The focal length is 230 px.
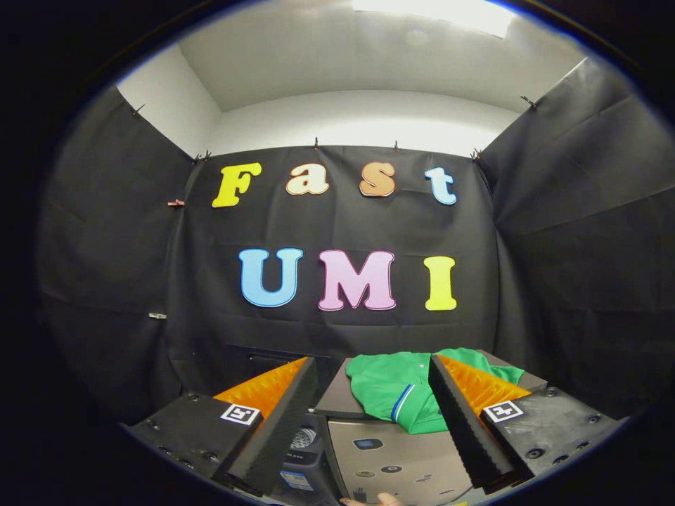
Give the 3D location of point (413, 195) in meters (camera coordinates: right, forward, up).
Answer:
(0.389, 1.123, 0.349)

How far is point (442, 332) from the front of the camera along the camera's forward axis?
922mm

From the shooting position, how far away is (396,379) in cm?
34.0

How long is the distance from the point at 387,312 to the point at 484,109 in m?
2.13

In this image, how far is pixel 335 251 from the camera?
1.06m

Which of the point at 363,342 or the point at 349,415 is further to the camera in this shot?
the point at 363,342

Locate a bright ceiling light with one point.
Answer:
(432, 13)

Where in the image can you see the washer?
(403, 457)

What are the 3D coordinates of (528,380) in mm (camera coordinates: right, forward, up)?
(347, 251, -278)

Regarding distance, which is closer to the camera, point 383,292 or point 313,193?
point 383,292

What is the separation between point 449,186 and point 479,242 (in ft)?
1.29

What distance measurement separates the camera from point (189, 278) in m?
1.02

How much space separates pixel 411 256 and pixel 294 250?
552 millimetres

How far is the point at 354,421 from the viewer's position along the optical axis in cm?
24.8

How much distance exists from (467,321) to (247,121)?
7.068ft

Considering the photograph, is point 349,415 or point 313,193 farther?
point 313,193

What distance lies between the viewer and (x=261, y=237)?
3.556ft

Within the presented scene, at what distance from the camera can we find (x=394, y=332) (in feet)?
3.09

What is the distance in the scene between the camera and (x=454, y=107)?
1358mm
